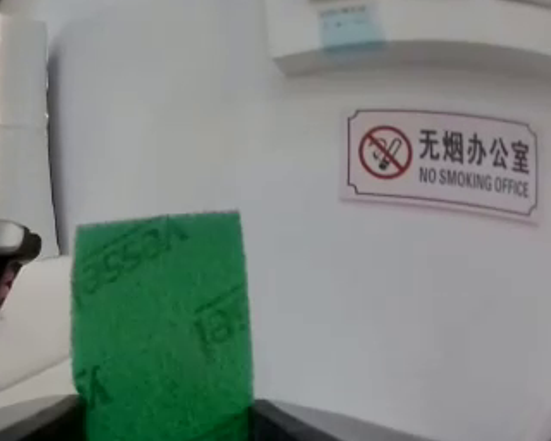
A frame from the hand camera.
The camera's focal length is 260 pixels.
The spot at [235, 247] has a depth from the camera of four inches.
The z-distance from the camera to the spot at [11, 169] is sixteen inches.
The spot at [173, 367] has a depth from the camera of three inches.
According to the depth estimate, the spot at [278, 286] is sixteen inches from the camera.
